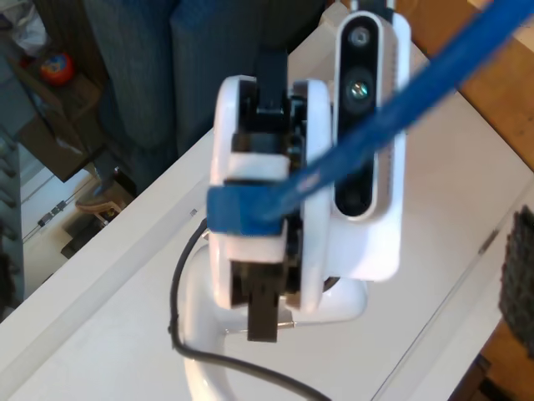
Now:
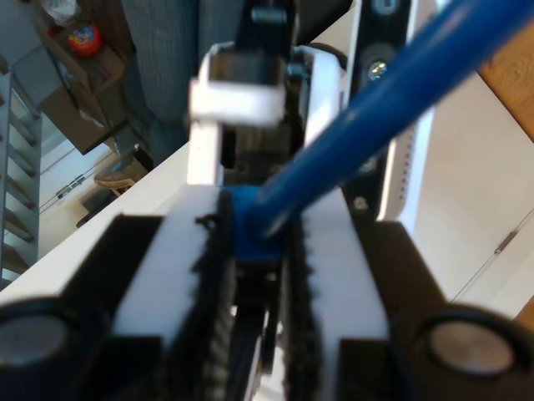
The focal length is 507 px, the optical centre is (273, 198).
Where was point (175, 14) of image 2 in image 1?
[149, 45]
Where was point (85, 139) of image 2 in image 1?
[64, 166]
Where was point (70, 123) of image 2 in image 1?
[48, 151]
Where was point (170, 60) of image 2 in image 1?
[147, 89]
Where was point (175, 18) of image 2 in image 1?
[149, 49]
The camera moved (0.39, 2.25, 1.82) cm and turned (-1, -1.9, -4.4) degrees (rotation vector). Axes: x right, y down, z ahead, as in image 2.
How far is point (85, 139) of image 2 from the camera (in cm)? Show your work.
Same point in image 1: (64, 166)
Lens distortion: small
Corrected for the turn = (64, 166) rotated by (1, 1.9, 4.4) degrees = (86, 142)
Disparity in y = 142 - 139 = 3 px, too small to triangulate
Depth by eye ≈ 324.1 cm
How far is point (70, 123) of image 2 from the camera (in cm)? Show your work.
Same point in image 1: (48, 151)
Lens distortion: small
Corrected for the turn = (48, 151) rotated by (1, 1.9, 4.4) degrees = (72, 126)
Disparity in y = 126 - 123 = 3 px, too small to triangulate
Depth by eye ≈ 323.4 cm
